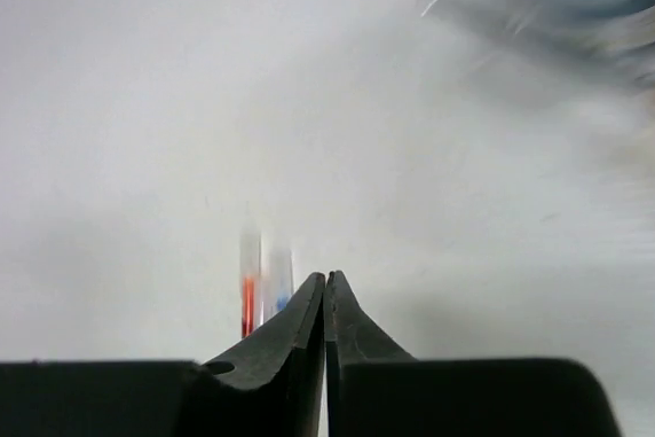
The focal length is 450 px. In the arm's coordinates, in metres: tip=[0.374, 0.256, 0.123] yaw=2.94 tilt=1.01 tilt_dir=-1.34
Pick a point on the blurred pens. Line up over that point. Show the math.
Blurred pens: pixel (250, 285)
Spot straight below the gripper: (439, 259)
Error right in the picture ≈ -0.130 m
Error up in the picture ≈ -0.020 m
Picture right, in the arm's axes = (cos(yaw), sin(yaw)) = (cos(2.94), sin(2.94)) = (-0.980, 0.200)
Picture up, in the arm's axes = (-sin(yaw), cos(yaw)) = (-0.200, -0.980)
Move = error right * picture right + error up * picture up = -0.130 * (-0.980, 0.200) + (-0.020) * (-0.200, -0.980) = (0.131, -0.006) m
New position = tip + move = (0.374, 0.256) + (0.131, -0.006) = (0.505, 0.250) m
Distance to move = sqrt(0.131^2 + (-0.006)^2) = 0.131 m
Lined up before the move (within 0.02 m)? 0.131 >= 0.02, so no
